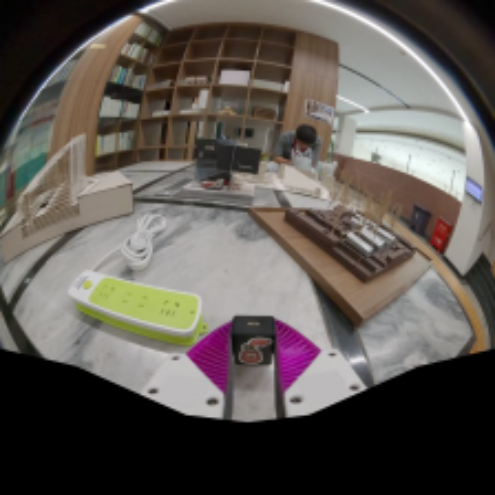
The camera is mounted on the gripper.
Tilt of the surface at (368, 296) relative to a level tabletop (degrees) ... 0
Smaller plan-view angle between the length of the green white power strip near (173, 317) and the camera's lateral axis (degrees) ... 0
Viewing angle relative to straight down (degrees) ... 60
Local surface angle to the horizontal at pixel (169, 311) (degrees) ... 1
